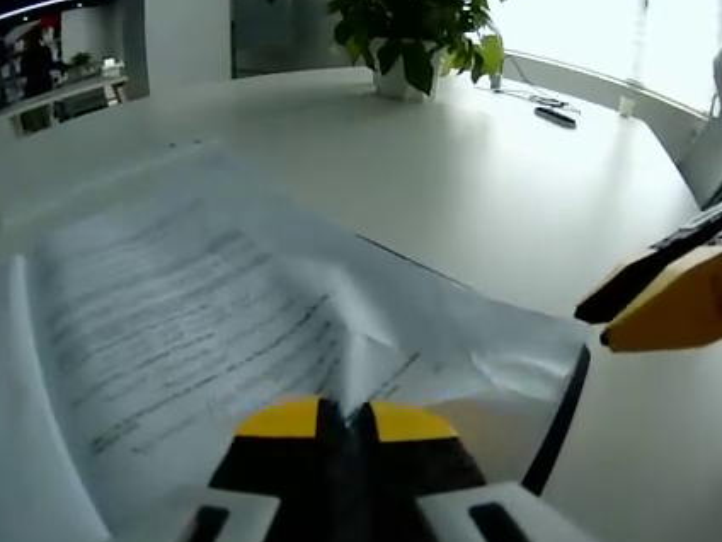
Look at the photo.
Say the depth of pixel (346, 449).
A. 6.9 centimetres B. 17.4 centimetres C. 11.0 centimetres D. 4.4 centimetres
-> C
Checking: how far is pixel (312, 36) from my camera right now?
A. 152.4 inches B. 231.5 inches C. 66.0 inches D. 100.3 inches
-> D
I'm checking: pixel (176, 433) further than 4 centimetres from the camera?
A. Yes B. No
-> A
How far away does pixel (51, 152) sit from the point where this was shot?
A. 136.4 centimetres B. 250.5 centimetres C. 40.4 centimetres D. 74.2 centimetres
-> C
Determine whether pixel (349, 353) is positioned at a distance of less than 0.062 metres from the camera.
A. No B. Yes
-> A
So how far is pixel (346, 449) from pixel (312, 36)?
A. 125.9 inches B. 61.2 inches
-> A
